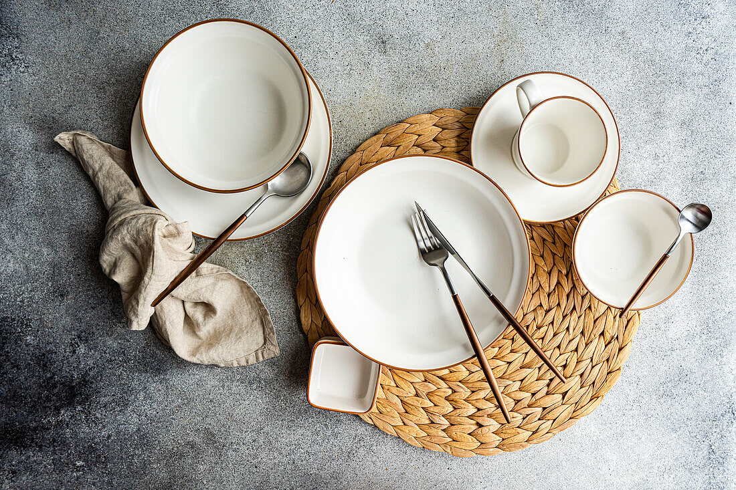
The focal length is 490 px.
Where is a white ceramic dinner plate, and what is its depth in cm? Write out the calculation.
Location: (396, 269)
Edges: (341, 336), (498, 186)
Apparent span = √((498 − 341)² + (336 − 186)²) = 217 px
True span ≈ 21.4 cm
Depth = focal length × true span / apparent span = 490 × 21.4 / 217 = 48.3 cm
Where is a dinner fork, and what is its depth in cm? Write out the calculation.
Location: (439, 261)
Edges: (415, 214), (509, 422)
Apparent span = √((509 − 415)² + (422 − 214)²) = 228 px
True span ≈ 22.4 cm
Depth = focal length × true span / apparent span = 490 × 22.4 / 228 = 48.1 cm
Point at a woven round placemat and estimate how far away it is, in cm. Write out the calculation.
Location: (512, 360)
Edges: (370, 140), (553, 434)
Apparent span = √((553 − 370)² + (434 − 140)²) = 346 px
True span ≈ 36.4 cm
Depth = focal length × true span / apparent span = 490 × 36.4 / 346 = 51.5 cm
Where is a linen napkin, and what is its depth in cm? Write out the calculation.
Location: (158, 259)
Edges: (61, 133), (244, 363)
Apparent span = √((244 − 61)² + (363 − 133)²) = 294 px
True span ≈ 30.4 cm
Depth = focal length × true span / apparent span = 490 × 30.4 / 294 = 50.7 cm
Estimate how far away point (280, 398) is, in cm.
54.6
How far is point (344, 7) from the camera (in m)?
0.543
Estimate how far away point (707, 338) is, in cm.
56.8
